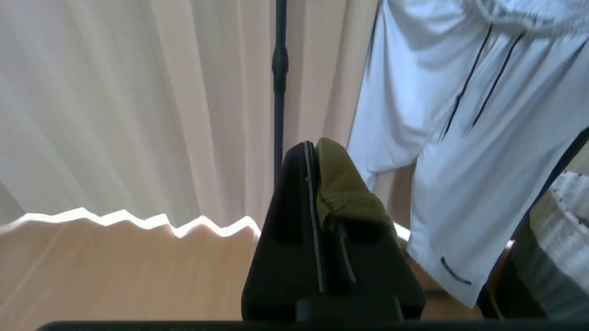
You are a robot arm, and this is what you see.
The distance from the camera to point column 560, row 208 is 31.7 inches.
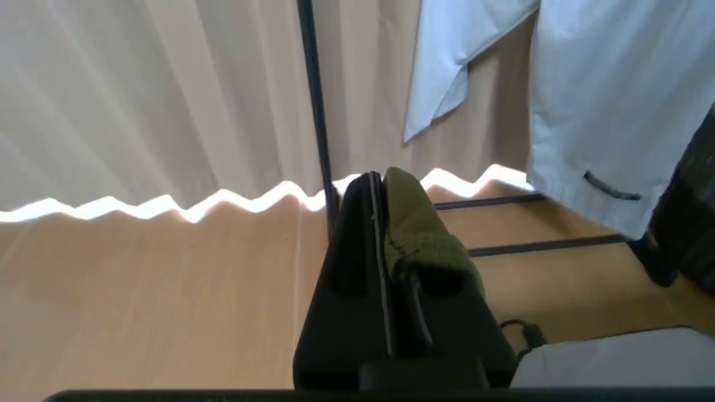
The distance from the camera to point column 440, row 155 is 40.4 inches.
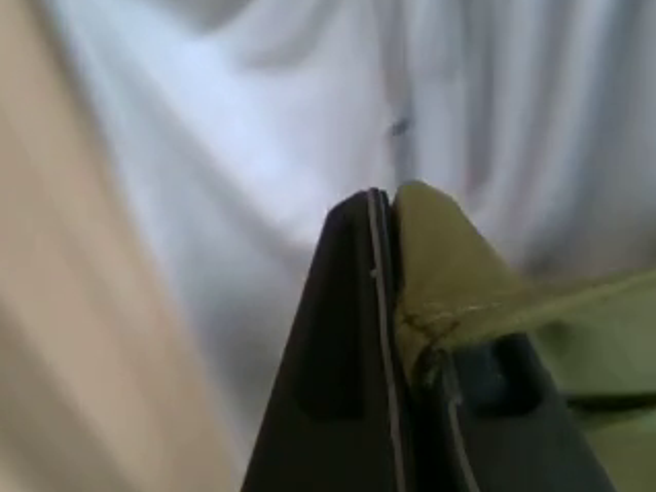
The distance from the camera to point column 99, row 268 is 23.2 inches.
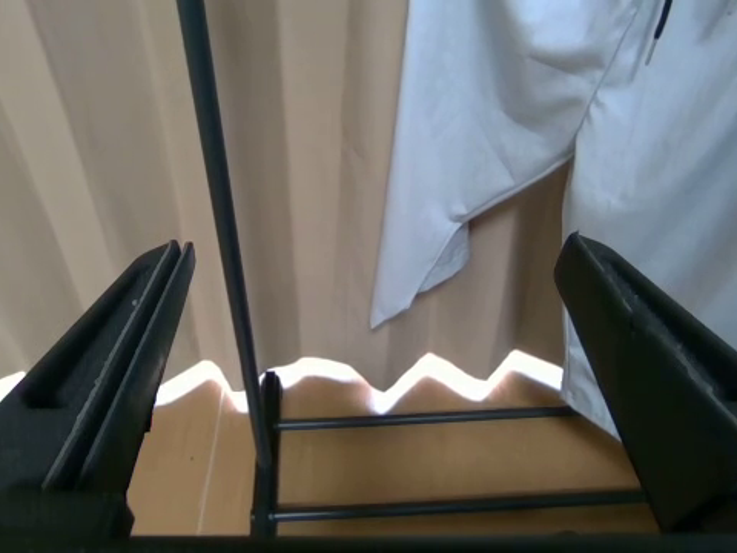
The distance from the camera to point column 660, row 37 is 16.7 inches.
